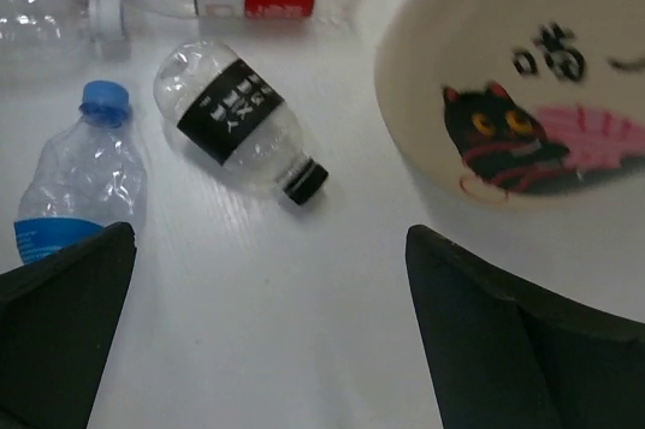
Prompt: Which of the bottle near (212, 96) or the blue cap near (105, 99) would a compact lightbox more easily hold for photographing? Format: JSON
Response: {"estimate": "the blue cap"}

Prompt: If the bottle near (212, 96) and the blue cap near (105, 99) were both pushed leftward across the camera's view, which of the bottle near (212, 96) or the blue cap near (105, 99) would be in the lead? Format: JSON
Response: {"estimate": "the blue cap"}

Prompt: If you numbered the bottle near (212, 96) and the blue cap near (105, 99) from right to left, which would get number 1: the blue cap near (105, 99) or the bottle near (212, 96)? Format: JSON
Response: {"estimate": "the bottle"}

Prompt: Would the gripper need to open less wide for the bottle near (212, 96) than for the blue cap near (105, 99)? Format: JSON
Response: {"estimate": "no"}

